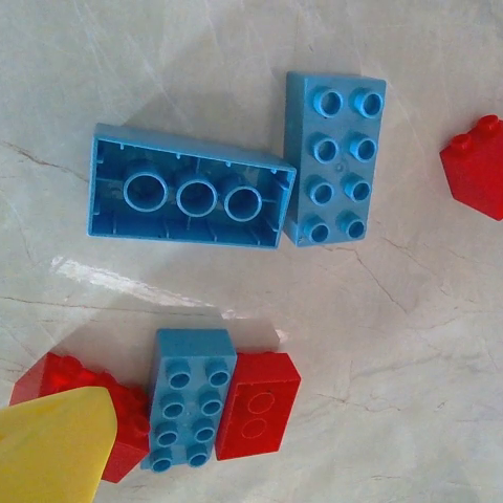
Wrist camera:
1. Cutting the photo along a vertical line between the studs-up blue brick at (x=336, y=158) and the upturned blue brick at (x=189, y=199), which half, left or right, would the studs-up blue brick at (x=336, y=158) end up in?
Right.
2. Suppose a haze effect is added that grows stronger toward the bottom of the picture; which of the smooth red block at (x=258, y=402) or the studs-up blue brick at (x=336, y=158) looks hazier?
The smooth red block.
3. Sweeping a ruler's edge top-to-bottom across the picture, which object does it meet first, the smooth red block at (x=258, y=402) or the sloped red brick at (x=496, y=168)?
The sloped red brick.
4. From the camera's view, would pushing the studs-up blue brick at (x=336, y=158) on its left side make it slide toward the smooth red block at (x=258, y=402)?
No.
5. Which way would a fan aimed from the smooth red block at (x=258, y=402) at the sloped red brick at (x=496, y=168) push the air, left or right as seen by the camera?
Right.
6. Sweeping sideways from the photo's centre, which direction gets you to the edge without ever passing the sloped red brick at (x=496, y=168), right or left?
Left.
